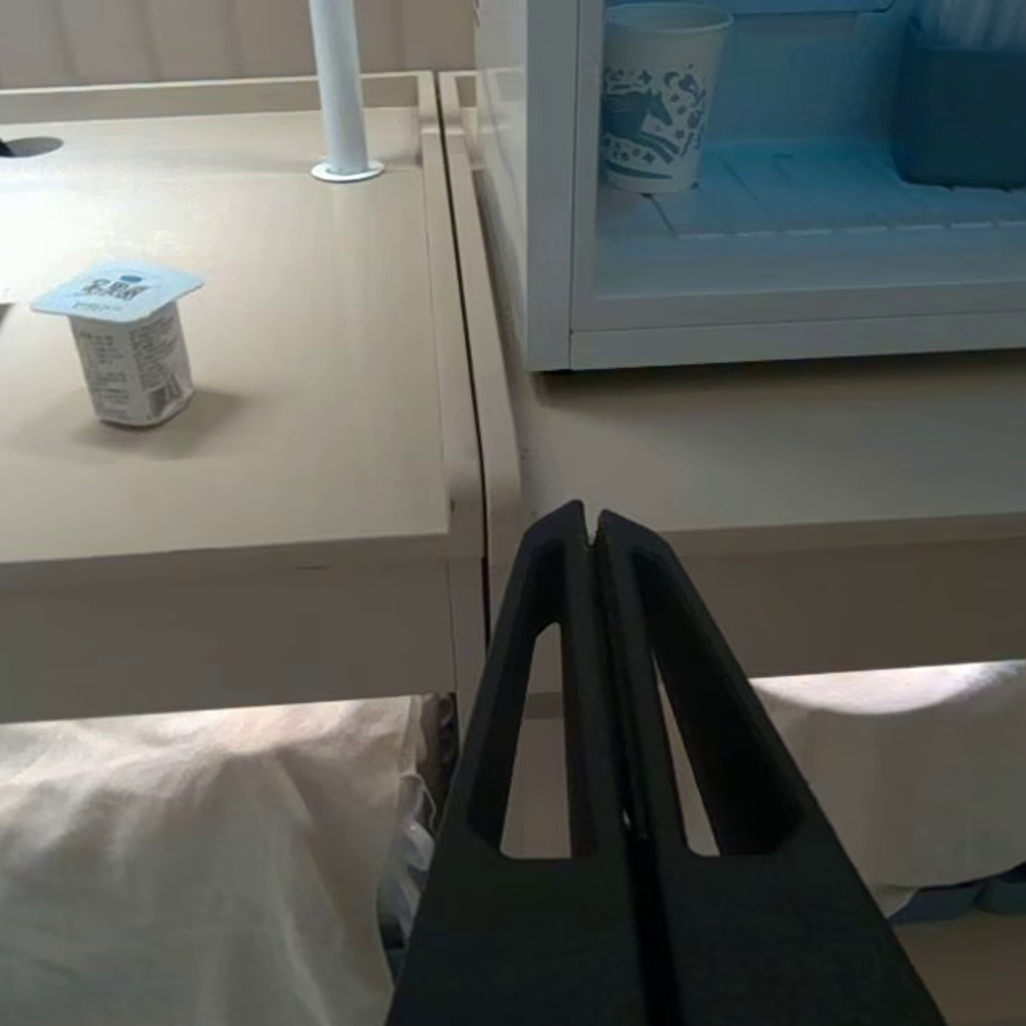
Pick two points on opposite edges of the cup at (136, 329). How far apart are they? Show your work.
Physical size ≈ 7.9 cm
Edge pixels: (98, 265), (184, 407)
Apparent size = √((184 − 98)² + (407 − 265)²) = 166 px
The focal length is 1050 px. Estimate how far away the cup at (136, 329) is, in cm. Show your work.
Depth = focal length × physical size ÷ apparent size = 1050 × 7.9 ÷ 166 = 50.0 cm
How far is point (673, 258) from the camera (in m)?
0.54
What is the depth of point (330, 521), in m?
0.45
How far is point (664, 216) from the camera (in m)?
0.58
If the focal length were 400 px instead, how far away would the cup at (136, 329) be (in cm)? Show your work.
Depth = focal length × physical size ÷ apparent size = 400 × 7.9 ÷ 166 = 19.0 cm
